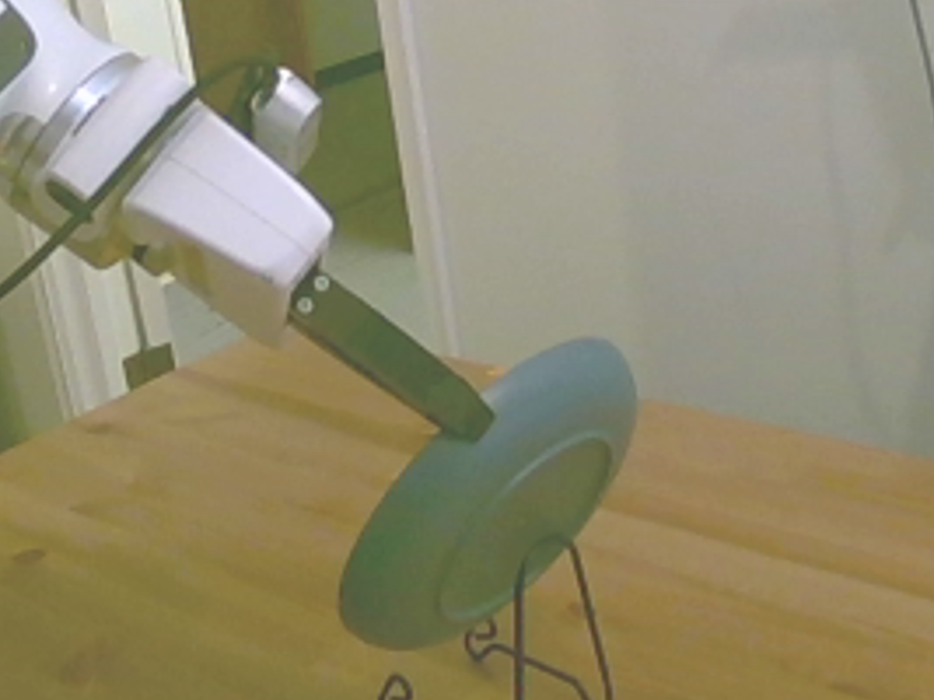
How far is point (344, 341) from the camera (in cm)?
60.0
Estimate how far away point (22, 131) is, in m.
0.578
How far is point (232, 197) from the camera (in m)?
0.526
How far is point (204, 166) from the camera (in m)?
0.530
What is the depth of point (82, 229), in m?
0.580
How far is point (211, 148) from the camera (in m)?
0.533
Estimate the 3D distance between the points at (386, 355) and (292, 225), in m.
0.104
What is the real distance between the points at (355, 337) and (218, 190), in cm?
10.9
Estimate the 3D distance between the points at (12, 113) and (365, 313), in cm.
17.0
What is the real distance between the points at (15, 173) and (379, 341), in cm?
17.2
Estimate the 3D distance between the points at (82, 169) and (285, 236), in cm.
8.4
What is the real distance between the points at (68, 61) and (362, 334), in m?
0.172
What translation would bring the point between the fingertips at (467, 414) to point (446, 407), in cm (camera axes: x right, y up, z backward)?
-0.9, 0.5, 1.0
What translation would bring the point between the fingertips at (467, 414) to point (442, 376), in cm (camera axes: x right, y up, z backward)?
-1.1, 1.8, 0.8
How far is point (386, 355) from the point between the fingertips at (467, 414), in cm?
4.8
